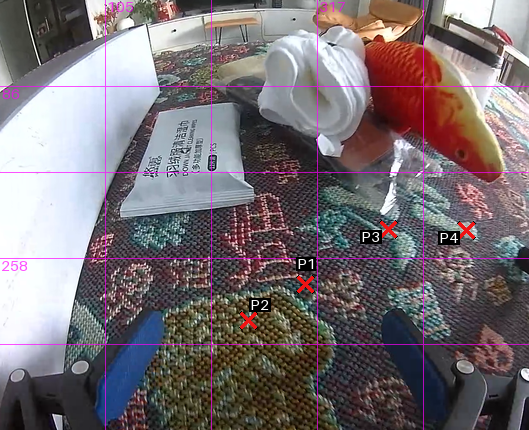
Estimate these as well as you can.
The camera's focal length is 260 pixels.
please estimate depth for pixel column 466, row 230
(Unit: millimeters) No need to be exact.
The scene depth at pixel column 466, row 230 is 152 mm.
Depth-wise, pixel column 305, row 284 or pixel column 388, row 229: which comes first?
Comparing pixel column 305, row 284 with pixel column 388, row 229, the nearer to the camera is pixel column 305, row 284.
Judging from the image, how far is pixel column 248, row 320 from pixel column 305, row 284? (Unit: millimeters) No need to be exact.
Measured in 3D, the distance from pixel column 248, row 320 to pixel column 305, row 284 is 35 mm.
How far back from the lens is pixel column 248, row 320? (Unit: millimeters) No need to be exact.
Pixel column 248, row 320 sits 121 mm from the camera.
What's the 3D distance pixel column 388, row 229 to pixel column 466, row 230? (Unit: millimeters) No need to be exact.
The Euclidean distance from pixel column 388, row 229 to pixel column 466, row 230 measures 70 mm.
